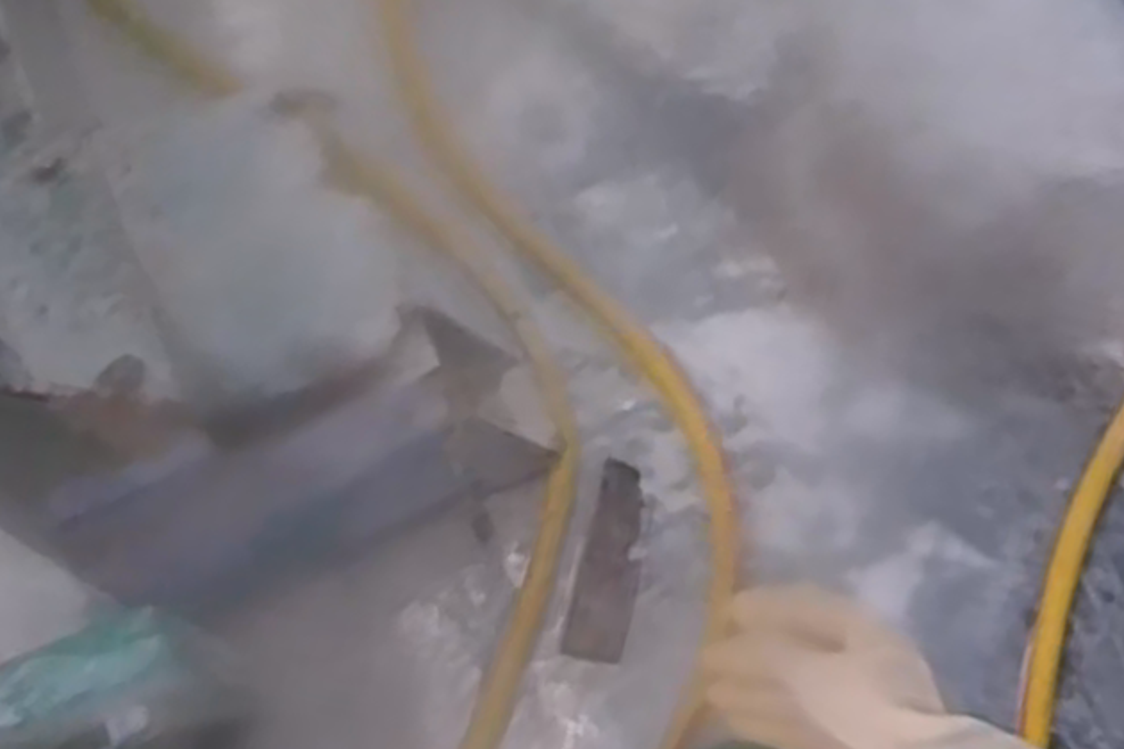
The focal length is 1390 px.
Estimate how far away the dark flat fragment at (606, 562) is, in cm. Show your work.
Edges: (635, 468), (587, 660)
Physical span ≈ 19.8 cm
Apparent span = √((635 - 587)² + (660 - 468)²) = 198 px
Depth = focal length × physical span / apparent span = 1390 × 19.8 / 198 = 139.0 cm
